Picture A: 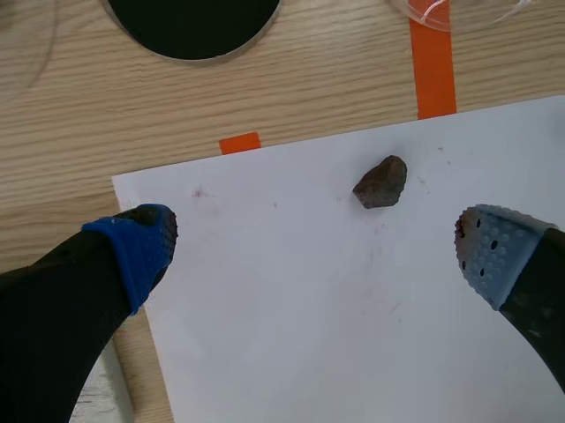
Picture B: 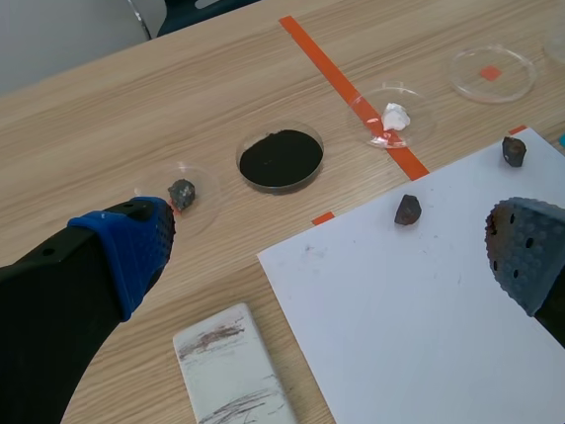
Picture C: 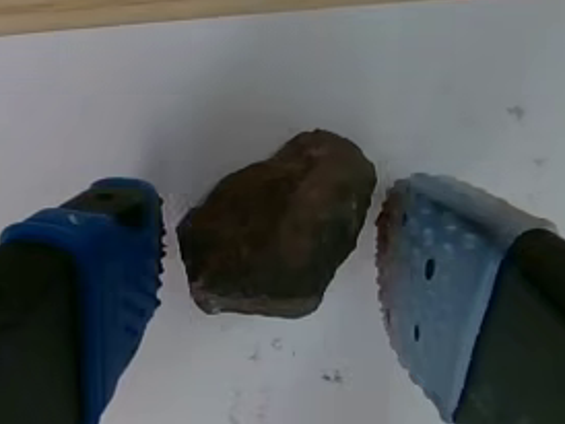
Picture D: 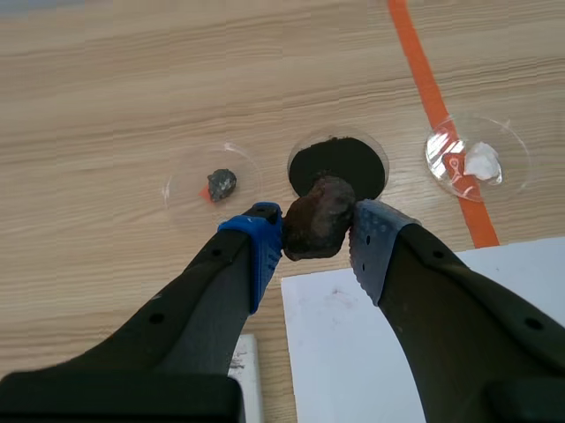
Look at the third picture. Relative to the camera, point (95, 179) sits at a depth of 11.5 cm.
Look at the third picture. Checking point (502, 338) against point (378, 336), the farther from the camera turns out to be point (378, 336).
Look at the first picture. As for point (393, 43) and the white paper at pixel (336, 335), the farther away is the white paper at pixel (336, 335).
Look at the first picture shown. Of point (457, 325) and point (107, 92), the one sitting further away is point (457, 325).
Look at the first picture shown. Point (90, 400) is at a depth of 18.4 cm.
